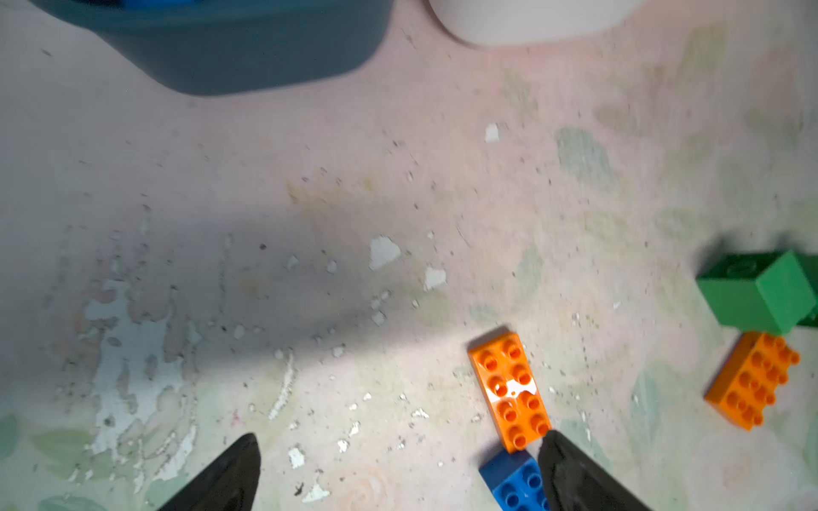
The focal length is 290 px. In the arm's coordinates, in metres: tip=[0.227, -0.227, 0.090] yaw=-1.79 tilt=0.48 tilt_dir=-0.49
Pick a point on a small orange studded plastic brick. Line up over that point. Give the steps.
Small orange studded plastic brick: at (498, 359)
Going straight down, the gripper lands at: (376, 366)
Error right in the image ≈ 0.073 m
Error up in the image ≈ 0.004 m
Image right, in the arm's axes = (cos(yaw), sin(yaw)) = (cos(-1.79), sin(-1.79)) = (-0.217, -0.976)
Image up, in the arm's axes = (-sin(yaw), cos(yaw)) = (0.976, -0.217)
Move = error right × image right + error up × image up = 0.073 × (-0.217, -0.976) + 0.004 × (0.976, -0.217) = (-0.012, -0.072) m
Goal = tip + move = (0.227, -0.227) + (-0.012, -0.072) = (0.215, -0.299) m
Distance to move = √((-0.012)² + (-0.072)²) = 0.073 m
Already lined up (within 0.02 m)? 0.073 ≥ 0.02, so no
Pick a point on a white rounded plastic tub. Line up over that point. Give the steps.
White rounded plastic tub: at (487, 22)
Going straight down, the gripper lands at: (376, 366)
Error right in the image ≈ 0.065 m
Error up in the image ≈ 0.192 m
Image right, in the arm's axes = (cos(yaw), sin(yaw)) = (cos(-1.79), sin(-1.79)) = (-0.217, -0.976)
Image up, in the arm's axes = (-sin(yaw), cos(yaw)) = (0.976, -0.217)
Move = error right × image right + error up × image up = 0.065 × (-0.217, -0.976) + 0.192 × (0.976, -0.217) = (0.173, -0.105) m
Goal = tip + move = (0.227, -0.227) + (0.173, -0.105) = (0.400, -0.332) m
Distance to move = √(0.173² + (-0.105)²) = 0.202 m
Already lined up (within 0.02 m)? 0.202 ≥ 0.02, so no
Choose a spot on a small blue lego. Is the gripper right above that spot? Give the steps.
Small blue lego: at (512, 477)
Going straight down, the gripper lands at: (376, 366)
Error right in the image ≈ 0.078 m
Error up in the image ≈ -0.059 m
Image right, in the arm's axes = (cos(yaw), sin(yaw)) = (cos(-1.79), sin(-1.79)) = (-0.217, -0.976)
Image up, in the arm's axes = (-sin(yaw), cos(yaw)) = (0.976, -0.217)
Move = error right × image right + error up × image up = 0.078 × (-0.217, -0.976) + (-0.059) × (0.976, -0.217) = (-0.075, -0.063) m
Goal = tip + move = (0.227, -0.227) + (-0.075, -0.063) = (0.152, -0.290) m
Distance to move = √((-0.075)² + (-0.063)²) = 0.098 m
Lined up (within 0.02 m)? 0.098 ≥ 0.02, so no
